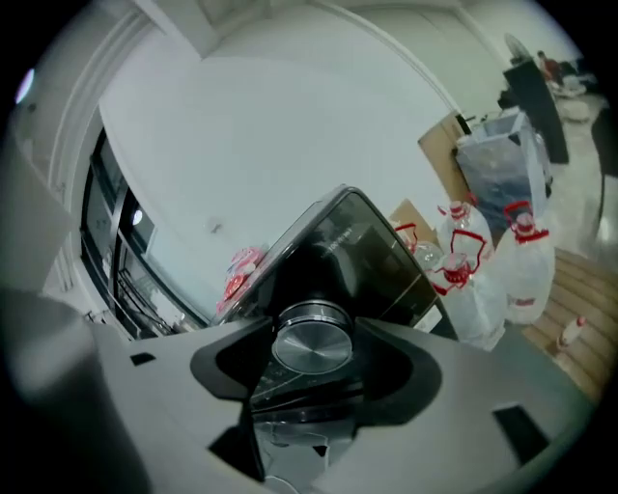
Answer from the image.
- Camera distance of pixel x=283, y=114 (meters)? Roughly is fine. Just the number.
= 0.66
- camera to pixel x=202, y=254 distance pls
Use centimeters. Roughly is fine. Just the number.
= 88
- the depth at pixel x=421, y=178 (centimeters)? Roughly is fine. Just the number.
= 79
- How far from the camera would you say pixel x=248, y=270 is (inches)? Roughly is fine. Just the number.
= 13
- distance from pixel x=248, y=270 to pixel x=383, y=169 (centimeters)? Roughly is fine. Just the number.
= 91
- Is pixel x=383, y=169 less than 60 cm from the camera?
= no
